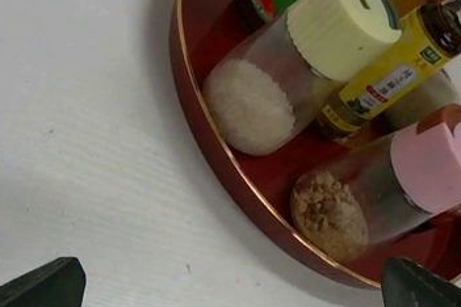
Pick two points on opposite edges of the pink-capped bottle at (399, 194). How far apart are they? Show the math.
True size ≈ 5.2 cm
Opposite edges: (372, 141), (416, 226)
Apparent size = √((416 − 372)² + (226 − 141)²) = 96 px
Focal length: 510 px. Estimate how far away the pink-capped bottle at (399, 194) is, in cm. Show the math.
Depth = focal length × true size / apparent size = 510 × 5.2 / 96 = 27.6 cm
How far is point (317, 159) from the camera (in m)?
0.35
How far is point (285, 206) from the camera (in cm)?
31.7
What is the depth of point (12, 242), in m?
0.21
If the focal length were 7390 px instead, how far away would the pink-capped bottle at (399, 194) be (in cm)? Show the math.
Depth = focal length × true size / apparent size = 7390 × 5.2 / 96 = 400.3 cm
